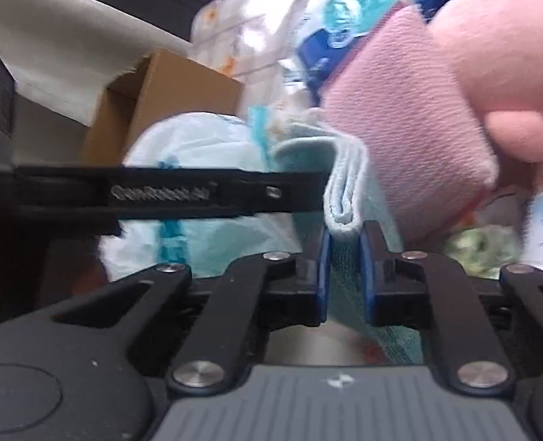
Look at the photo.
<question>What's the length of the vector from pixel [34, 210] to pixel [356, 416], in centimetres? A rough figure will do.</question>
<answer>It comes to 15 centimetres.</answer>
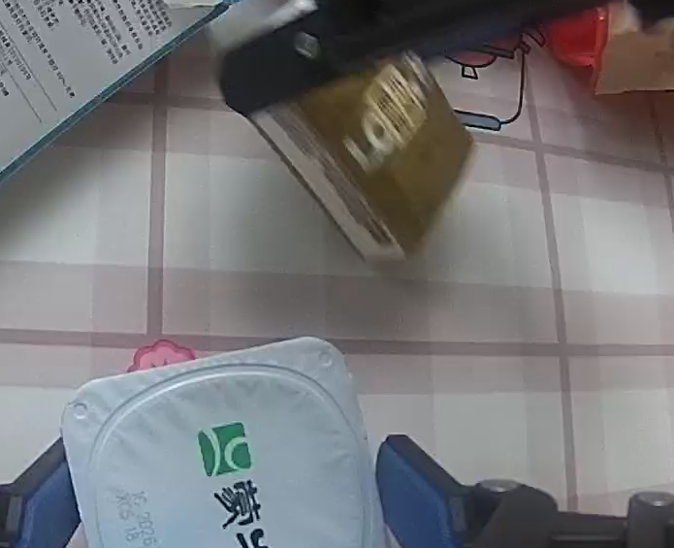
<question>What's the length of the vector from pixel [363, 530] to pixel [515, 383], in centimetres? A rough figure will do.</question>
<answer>It comes to 13 centimetres.</answer>
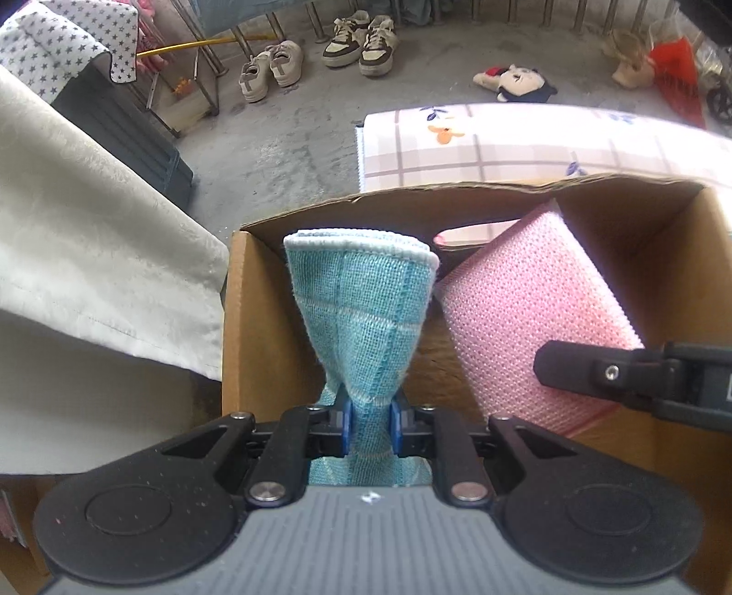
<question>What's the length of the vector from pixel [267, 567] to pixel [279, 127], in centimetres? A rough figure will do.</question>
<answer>It comes to 108 centimetres.</answer>
